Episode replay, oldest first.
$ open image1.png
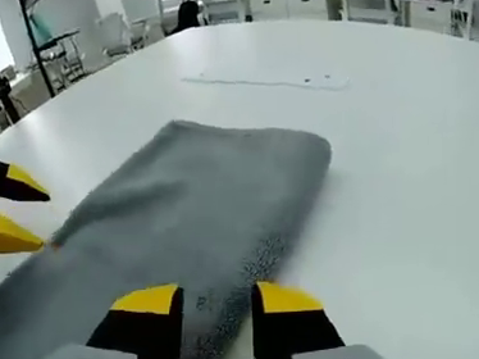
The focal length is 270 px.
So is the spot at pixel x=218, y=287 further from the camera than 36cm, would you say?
no
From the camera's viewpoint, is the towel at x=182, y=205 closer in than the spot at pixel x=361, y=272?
no
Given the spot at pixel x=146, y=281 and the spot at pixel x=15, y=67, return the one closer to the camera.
the spot at pixel x=146, y=281
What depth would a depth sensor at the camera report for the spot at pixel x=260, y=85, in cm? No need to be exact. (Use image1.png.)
40cm
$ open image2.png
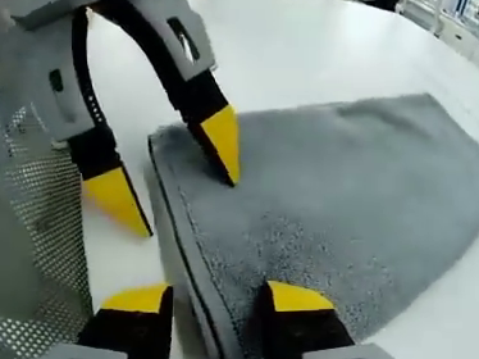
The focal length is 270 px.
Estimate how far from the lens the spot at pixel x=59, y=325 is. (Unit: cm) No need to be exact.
10cm
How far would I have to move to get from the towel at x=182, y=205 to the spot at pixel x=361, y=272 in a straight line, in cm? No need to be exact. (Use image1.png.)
14cm
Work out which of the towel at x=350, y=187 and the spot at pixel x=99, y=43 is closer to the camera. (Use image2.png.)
the towel at x=350, y=187
